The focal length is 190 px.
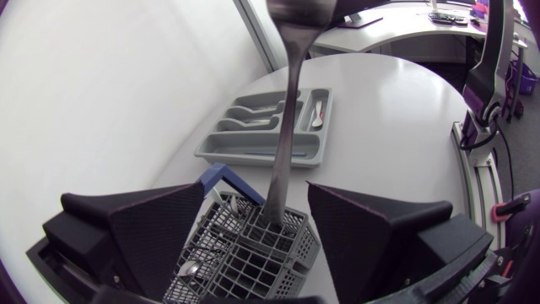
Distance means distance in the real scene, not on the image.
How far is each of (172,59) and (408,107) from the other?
33.93 inches

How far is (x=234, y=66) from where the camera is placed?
3.350ft

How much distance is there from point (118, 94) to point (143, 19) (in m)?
0.334

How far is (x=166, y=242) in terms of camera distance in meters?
0.061

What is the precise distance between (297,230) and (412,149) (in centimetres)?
29.7

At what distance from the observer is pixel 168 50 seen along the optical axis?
2.232ft

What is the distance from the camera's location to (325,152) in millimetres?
412

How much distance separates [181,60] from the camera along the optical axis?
2.433ft

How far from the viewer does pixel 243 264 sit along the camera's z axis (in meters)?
0.184

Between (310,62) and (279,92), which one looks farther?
(310,62)

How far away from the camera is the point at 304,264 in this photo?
206mm

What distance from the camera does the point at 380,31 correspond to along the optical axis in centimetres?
81.9

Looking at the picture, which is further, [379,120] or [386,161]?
[379,120]

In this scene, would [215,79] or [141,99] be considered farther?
[215,79]

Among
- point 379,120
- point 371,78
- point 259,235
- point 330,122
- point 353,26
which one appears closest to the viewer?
point 259,235

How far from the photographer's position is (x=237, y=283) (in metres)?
0.164

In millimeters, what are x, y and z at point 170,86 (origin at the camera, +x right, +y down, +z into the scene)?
(-380, -212, 705)

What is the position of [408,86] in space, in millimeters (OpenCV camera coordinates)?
(435, -152, 431)

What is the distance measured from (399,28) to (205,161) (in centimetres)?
123.7

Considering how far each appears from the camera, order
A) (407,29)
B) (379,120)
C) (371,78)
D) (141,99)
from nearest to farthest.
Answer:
(379,120), (371,78), (141,99), (407,29)

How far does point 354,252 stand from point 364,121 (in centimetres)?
43.7

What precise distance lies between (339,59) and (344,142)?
0.491 metres

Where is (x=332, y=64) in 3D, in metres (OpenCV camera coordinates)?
(0.292, -0.302, 0.711)
